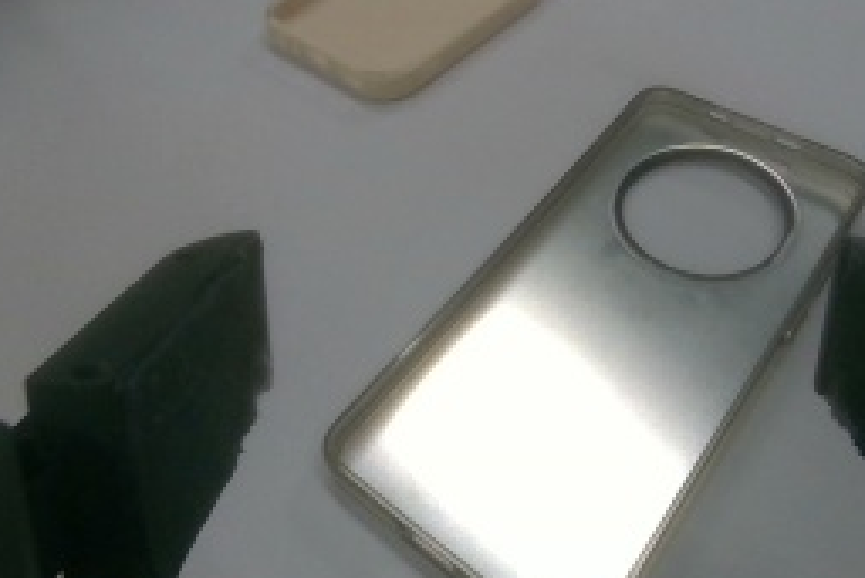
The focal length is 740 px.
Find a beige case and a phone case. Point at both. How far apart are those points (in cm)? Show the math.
Beige case: at (383, 21), depth ≈ 30.9 cm
Phone case: at (522, 444), depth ≈ 18.6 cm
Offset across the image ≈ 14.9 cm
Depth offset = 30.9 - 18.6 = 12.3 cm
Distance = √(offset across the image² + depth offset²) = √(14.9² + 12.3²) = 19.3 cm
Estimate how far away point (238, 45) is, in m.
0.31
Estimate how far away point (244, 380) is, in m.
0.09
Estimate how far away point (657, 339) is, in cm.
20.3
